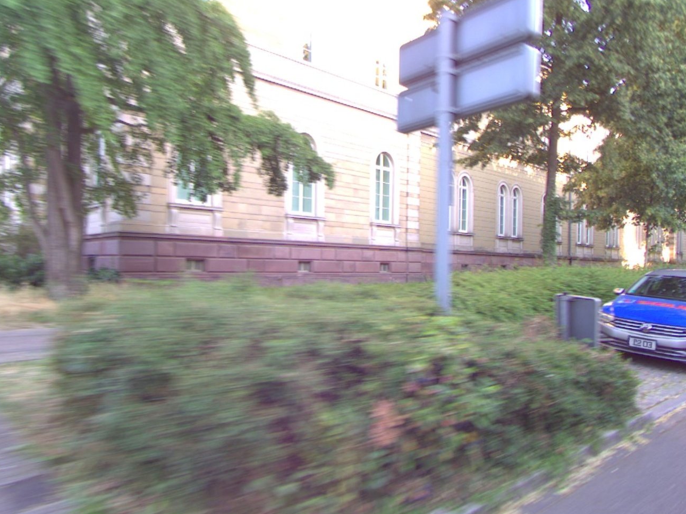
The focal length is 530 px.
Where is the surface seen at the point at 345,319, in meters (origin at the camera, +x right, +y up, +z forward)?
(0.01, -0.49, 4.22)

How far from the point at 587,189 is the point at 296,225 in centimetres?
1257

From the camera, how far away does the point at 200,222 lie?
60.4 feet

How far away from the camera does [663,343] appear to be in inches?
317

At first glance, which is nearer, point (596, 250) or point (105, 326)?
point (105, 326)

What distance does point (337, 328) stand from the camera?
420 centimetres

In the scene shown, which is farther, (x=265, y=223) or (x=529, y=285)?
(x=265, y=223)

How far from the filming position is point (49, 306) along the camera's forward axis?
9833 millimetres

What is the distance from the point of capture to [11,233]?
16.8m

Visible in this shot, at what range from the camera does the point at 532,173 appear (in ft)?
123

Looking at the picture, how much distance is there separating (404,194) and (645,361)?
61.9 ft

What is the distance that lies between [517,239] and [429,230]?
974 centimetres

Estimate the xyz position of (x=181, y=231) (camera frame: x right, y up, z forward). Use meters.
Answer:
(-5.55, 0.83, 17.75)

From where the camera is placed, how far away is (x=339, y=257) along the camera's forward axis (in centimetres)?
2315

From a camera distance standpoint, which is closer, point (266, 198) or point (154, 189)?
point (154, 189)

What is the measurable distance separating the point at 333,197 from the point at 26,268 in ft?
41.5

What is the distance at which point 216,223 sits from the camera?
18.8 metres

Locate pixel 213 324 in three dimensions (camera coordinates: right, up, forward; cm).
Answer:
(-99, -50, 394)

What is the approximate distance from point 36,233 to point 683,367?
11.9 m

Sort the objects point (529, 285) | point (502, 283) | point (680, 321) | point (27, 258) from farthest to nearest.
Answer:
point (27, 258), point (502, 283), point (529, 285), point (680, 321)

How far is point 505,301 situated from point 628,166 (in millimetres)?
11100

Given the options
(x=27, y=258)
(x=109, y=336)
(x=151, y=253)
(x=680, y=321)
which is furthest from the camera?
(x=151, y=253)

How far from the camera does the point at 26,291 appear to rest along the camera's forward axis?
11.8 metres
